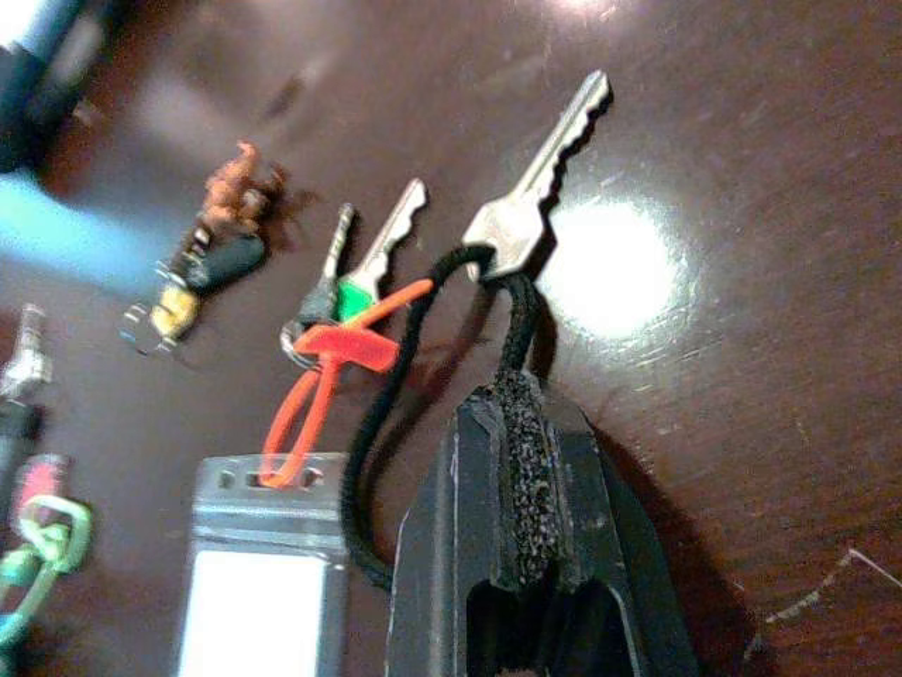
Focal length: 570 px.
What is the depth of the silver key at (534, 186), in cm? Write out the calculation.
True size ~ 4.3 cm
Edges: (495, 246), (606, 79)
Apparent size = sqrt((606 - 495)**2 + (246 - 79)**2) = 201 px
Distance = focal length * true size / apparent size = 570 * 4.3 / 201 = 12.2 cm
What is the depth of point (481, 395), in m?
0.096
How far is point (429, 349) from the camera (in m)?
0.131
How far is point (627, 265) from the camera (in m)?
0.108
